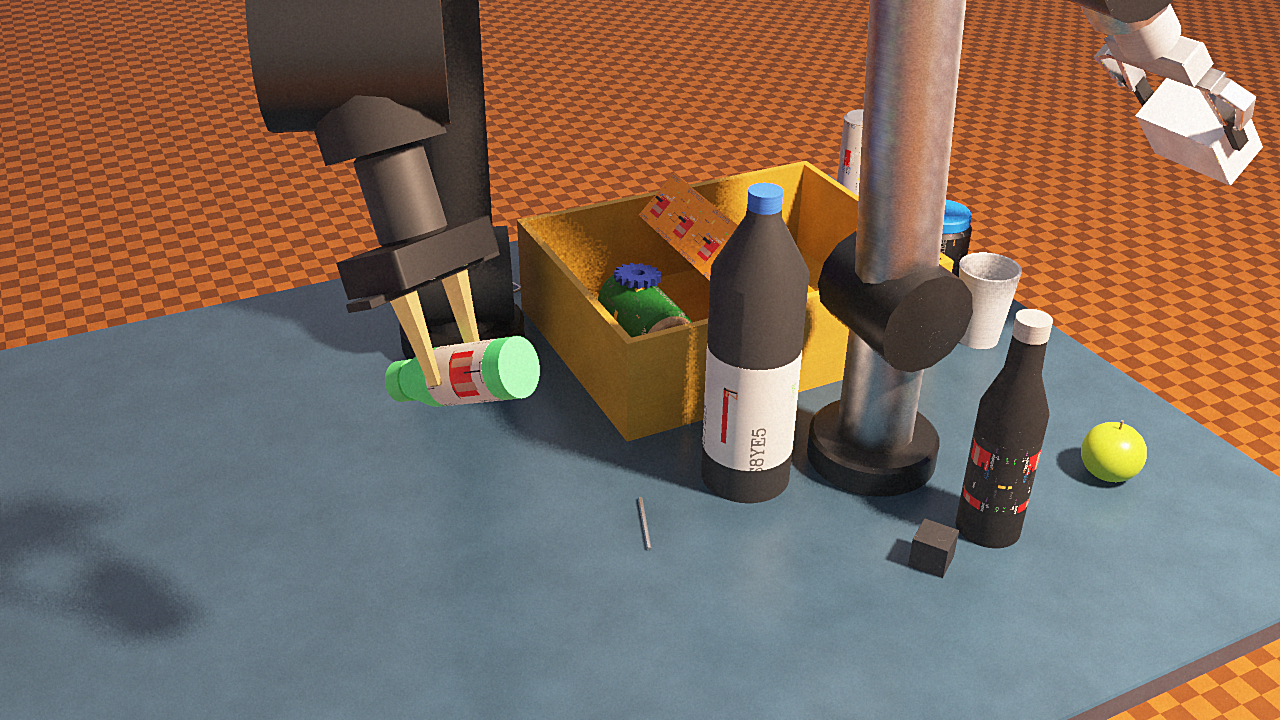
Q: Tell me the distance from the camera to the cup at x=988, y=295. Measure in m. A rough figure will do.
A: About 1.3 metres.
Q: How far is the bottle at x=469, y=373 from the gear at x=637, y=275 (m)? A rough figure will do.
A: About 0.6 metres.
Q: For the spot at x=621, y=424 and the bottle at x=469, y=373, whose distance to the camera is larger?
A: The spot at x=621, y=424.
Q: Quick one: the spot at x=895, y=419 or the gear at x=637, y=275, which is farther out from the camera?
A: The gear at x=637, y=275.
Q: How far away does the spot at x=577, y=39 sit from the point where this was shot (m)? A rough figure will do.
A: About 4.4 metres.
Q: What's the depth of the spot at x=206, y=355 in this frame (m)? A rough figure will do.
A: About 1.4 metres.
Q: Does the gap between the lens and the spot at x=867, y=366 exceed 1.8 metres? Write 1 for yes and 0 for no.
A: 0
